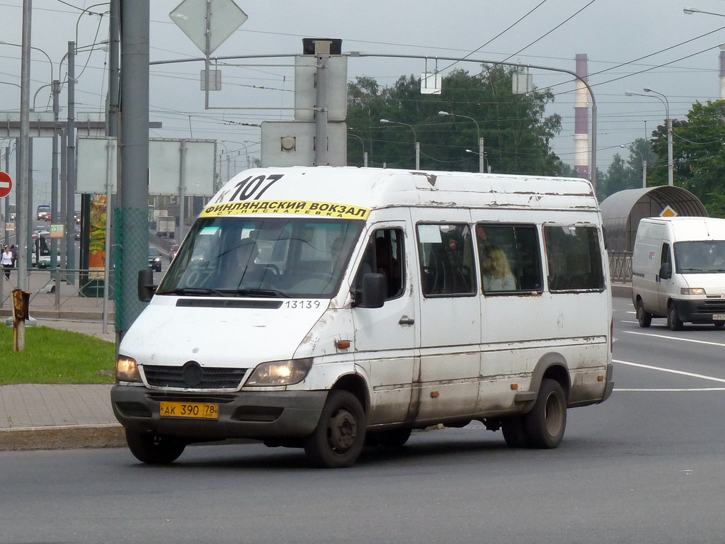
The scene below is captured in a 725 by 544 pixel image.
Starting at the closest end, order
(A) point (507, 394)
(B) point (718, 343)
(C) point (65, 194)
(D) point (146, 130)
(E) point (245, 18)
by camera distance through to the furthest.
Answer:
(A) point (507, 394)
(D) point (146, 130)
(E) point (245, 18)
(B) point (718, 343)
(C) point (65, 194)

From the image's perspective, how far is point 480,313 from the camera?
10.7 metres

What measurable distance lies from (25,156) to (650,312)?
52.4ft

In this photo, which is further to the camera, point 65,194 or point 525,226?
point 65,194

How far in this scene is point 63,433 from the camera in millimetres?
10648

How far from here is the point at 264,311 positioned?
9156mm

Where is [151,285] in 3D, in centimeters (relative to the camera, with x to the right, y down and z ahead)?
(-169, 11, 1032)

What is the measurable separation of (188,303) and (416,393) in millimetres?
1932

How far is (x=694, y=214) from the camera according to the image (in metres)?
49.4

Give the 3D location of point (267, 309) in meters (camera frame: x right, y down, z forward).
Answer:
(-0.67, 0.27, 9.16)

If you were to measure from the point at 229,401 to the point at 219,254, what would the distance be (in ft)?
4.64

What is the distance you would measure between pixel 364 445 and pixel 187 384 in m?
3.18

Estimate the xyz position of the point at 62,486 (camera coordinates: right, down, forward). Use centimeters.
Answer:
(-197, 141, 846)

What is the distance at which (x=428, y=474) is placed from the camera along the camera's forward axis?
30.4 feet

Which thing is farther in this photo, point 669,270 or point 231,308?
point 669,270

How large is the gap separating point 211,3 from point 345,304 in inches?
341

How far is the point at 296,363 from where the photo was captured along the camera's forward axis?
888 cm

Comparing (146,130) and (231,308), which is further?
(146,130)

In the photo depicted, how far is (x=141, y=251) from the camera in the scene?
1438 centimetres

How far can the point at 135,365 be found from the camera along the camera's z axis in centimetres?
917

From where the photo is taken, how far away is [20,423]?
10883 mm

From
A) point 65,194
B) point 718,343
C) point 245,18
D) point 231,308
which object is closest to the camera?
point 231,308

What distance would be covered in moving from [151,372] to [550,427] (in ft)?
13.5
